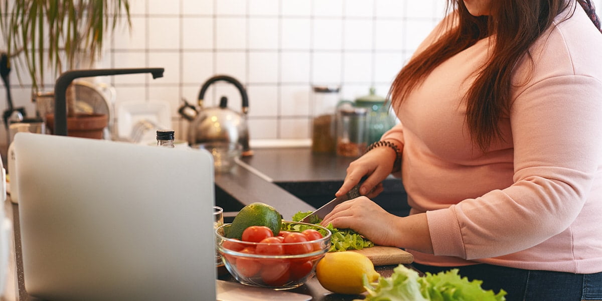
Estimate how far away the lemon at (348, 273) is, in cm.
81.2
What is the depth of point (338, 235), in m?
0.962
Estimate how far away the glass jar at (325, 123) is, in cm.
250.2
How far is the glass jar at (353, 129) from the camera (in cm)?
244.3
